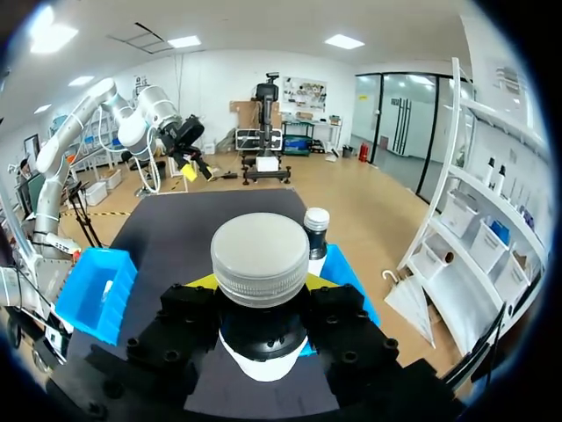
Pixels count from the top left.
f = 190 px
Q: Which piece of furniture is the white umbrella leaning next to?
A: The white shelving unit
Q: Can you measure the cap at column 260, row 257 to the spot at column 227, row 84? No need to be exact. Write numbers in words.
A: four hundred fifty-three centimetres
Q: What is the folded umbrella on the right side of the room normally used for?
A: It is normally used to keep a person dry in the rain.
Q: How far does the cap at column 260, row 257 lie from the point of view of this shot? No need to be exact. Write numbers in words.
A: eight centimetres
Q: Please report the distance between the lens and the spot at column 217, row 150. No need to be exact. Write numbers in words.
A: three hundred ninety-eight centimetres
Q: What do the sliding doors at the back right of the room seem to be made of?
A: They seem to be made of glass set in dark frames.
